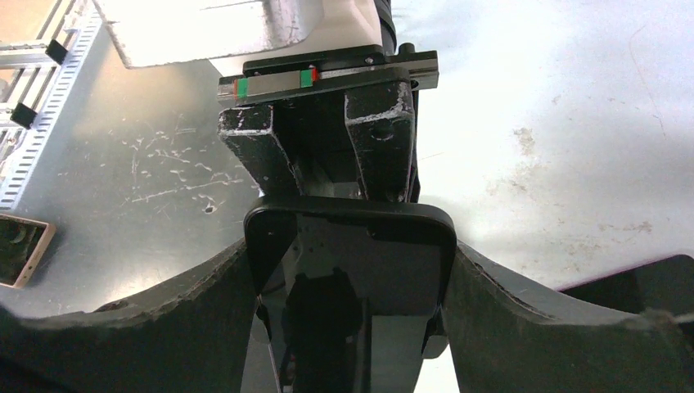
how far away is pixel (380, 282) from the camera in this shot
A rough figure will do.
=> 12 centimetres
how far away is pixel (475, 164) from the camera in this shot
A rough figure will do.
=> 40 centimetres
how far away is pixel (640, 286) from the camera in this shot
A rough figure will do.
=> 32 centimetres
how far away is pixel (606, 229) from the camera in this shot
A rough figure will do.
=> 35 centimetres
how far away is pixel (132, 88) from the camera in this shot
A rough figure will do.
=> 52 centimetres
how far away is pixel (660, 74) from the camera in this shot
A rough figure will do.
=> 41 centimetres
